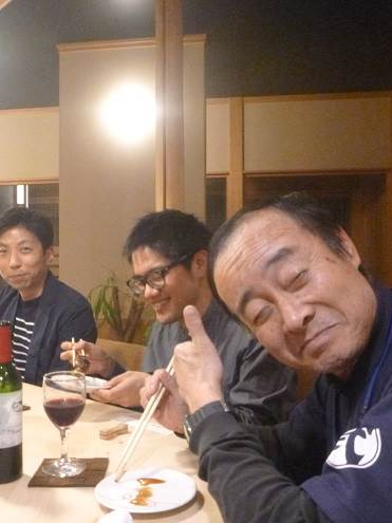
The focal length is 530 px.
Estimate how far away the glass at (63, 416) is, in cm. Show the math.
Edges: (63, 371), (66, 478)
Actual size ≈ 17.0 cm
Apparent size = √((66 − 63)² + (478 − 371)²) = 107 px
Distance from the camera = focal length × actual size / apparent size = 530 × 17.0 / 107 = 84.2 cm
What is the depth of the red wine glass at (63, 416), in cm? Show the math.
Edges: (63, 371), (67, 478)
Actual size ≈ 16.9 cm
Apparent size = √((67 − 63)² + (478 − 371)²) = 107 px
Distance from the camera = focal length × actual size / apparent size = 530 × 16.9 / 107 = 83.7 cm
